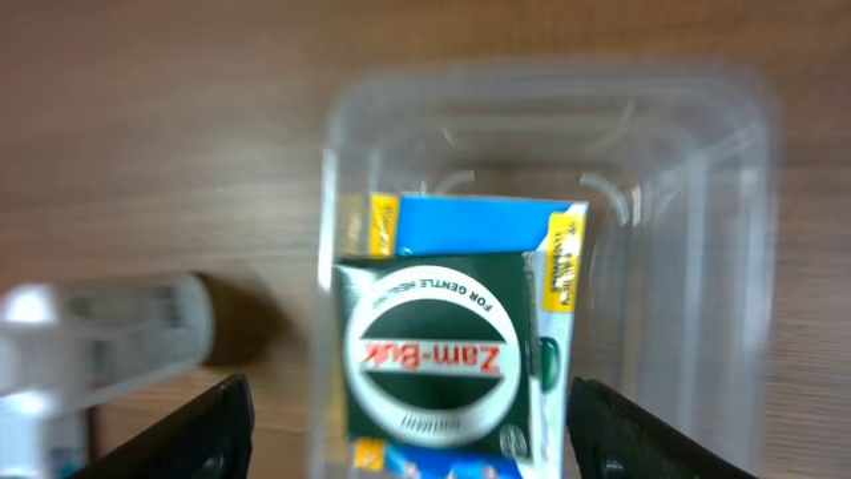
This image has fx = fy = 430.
**Determine how far the end effector tips are from the container seen at (636,139).**
around 185 millimeters

